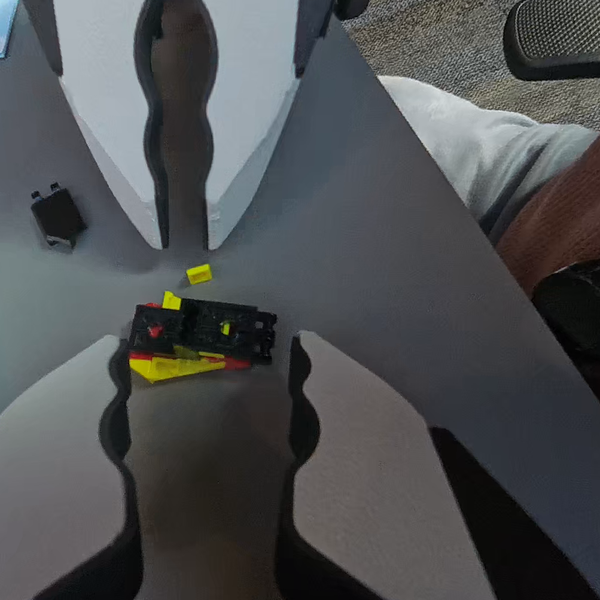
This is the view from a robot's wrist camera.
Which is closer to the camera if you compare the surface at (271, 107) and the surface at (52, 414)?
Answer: surface at (52, 414)
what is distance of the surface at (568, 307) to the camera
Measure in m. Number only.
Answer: 0.167
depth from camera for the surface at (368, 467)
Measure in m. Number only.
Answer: 0.083
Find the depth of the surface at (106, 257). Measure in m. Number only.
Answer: 0.175
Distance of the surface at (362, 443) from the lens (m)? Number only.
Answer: 0.089
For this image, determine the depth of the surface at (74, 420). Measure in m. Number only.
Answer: 0.084
